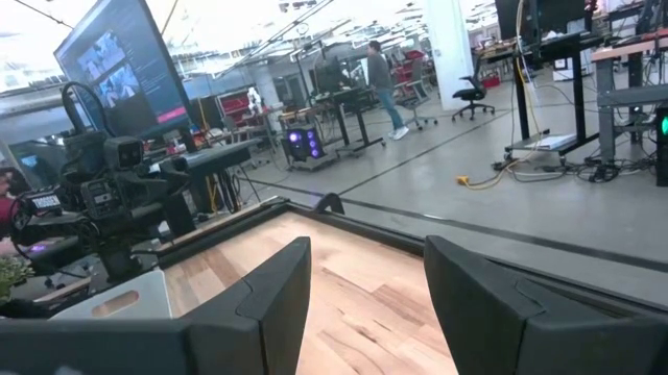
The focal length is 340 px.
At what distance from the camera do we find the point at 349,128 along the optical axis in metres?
5.869

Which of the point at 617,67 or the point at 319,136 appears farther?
the point at 319,136

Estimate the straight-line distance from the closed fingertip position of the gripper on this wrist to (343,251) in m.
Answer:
0.449

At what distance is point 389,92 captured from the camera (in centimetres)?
523.3

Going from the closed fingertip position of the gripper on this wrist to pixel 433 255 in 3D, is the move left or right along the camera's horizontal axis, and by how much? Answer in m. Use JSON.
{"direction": "right", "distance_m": 0.017}

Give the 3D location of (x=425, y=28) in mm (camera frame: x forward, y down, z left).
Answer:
(5528, -2651, -1483)

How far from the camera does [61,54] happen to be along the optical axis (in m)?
1.251

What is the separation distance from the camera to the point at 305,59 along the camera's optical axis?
553.5cm

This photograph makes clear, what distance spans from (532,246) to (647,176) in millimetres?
1143

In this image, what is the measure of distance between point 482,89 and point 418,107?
125.6cm

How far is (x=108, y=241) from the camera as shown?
0.627 metres

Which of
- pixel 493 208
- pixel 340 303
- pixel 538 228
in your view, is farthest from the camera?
pixel 493 208

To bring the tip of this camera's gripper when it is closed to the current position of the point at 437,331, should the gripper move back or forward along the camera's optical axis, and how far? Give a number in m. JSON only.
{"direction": "forward", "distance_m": 0.225}

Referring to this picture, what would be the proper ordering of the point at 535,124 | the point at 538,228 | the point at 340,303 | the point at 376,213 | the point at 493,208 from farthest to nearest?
the point at 535,124
the point at 376,213
the point at 493,208
the point at 538,228
the point at 340,303

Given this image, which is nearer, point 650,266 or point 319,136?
point 650,266

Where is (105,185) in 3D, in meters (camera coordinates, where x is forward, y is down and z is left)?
(0.502, -0.005, 0.344)

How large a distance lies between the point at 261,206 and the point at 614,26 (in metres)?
3.213

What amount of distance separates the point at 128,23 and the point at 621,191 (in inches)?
109.59

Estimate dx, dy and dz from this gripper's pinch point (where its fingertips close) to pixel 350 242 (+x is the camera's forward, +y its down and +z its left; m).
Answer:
(0.464, 0.071, -0.015)

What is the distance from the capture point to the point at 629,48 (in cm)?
213.7

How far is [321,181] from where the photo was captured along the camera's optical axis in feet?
14.295

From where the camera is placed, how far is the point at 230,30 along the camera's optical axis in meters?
5.145

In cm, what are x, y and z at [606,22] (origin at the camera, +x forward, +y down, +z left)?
(262.3, -131.3, -213.3)

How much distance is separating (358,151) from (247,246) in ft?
15.505

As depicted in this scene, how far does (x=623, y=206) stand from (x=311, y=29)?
4855 millimetres

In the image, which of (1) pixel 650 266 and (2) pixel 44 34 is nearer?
(1) pixel 650 266

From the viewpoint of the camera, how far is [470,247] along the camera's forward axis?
2.038m
